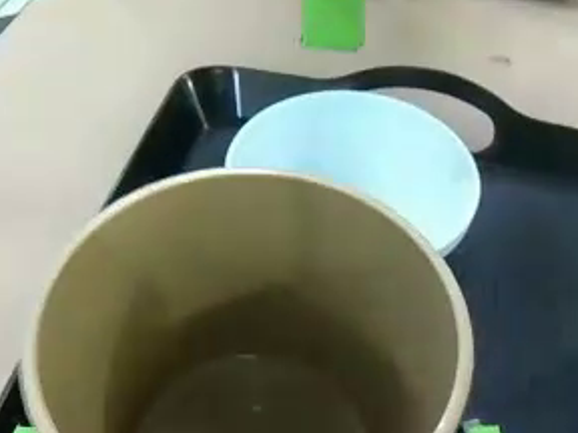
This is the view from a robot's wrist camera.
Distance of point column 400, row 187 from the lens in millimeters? 325 millimetres.
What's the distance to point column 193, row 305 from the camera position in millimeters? 160 millimetres.
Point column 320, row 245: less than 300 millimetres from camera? Yes.
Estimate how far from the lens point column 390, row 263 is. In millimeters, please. 141 millimetres.
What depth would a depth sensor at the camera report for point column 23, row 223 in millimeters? 374 millimetres.
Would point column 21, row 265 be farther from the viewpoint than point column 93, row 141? No.
